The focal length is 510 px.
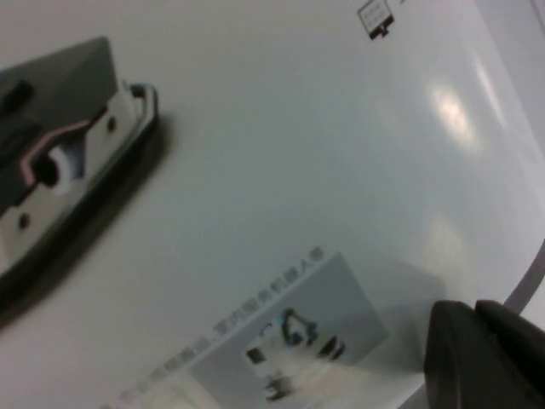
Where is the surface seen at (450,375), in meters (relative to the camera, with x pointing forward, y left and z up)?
(0.094, -0.033, -0.030)

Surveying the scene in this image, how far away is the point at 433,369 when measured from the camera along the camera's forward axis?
0.365 feet

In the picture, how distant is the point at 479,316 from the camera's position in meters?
0.102

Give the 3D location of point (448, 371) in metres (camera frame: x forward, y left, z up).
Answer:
(0.096, -0.033, -0.029)

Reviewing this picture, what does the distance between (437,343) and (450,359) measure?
12 millimetres

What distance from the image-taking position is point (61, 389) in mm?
104

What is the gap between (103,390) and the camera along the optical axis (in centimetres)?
10.6

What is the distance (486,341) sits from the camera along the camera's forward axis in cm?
9.1

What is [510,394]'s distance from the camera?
75mm

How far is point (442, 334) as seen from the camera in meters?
0.103

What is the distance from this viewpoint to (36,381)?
0.333 feet

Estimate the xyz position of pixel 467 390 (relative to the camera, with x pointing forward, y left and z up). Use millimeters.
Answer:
(76, -29, -26)

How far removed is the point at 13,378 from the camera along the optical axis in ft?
0.327
